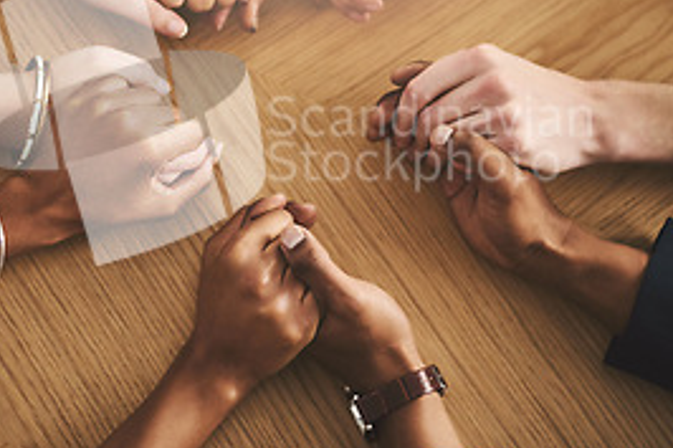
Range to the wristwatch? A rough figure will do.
32 in.
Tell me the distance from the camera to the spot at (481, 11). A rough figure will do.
35 in.
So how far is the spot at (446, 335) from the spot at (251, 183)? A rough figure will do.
7 in.
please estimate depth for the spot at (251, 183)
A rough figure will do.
34 in.
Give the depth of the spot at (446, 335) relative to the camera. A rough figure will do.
33 in.
